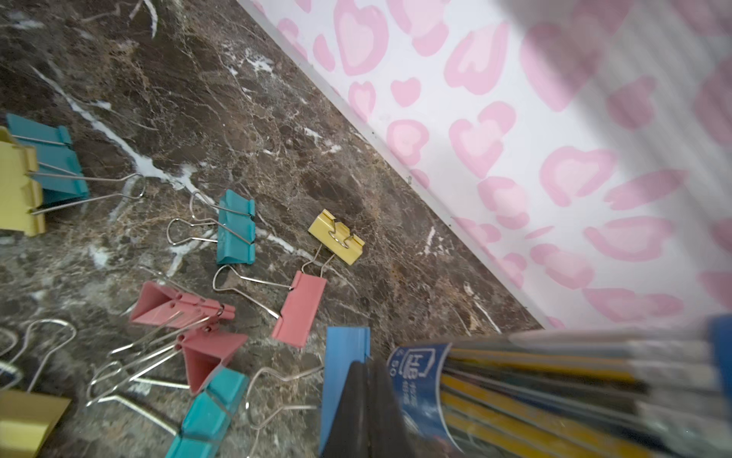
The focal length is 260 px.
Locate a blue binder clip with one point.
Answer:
(344,357)

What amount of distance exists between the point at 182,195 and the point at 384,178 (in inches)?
7.94

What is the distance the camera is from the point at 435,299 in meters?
0.279

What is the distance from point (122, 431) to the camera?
0.474ft

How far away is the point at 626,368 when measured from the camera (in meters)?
0.094

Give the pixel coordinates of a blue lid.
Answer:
[722,366]

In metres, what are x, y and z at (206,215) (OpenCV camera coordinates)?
(-0.125, -0.011, 0.204)

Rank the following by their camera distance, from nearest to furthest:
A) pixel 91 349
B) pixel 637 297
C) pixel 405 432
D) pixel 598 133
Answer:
pixel 405 432, pixel 91 349, pixel 598 133, pixel 637 297

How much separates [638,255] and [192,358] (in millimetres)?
407

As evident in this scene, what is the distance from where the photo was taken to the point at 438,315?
10.71 inches

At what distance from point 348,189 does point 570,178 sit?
0.757 feet

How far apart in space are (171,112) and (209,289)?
149 mm

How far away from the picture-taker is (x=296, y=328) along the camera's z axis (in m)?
0.190

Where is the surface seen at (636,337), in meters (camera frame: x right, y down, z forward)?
(0.106, 0.039, 0.099)

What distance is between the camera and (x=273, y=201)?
0.770ft

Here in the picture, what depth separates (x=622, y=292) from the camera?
0.988 feet

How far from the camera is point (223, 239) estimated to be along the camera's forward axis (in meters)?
0.193

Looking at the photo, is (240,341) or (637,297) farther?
(637,297)

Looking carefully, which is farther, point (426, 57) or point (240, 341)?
point (426, 57)
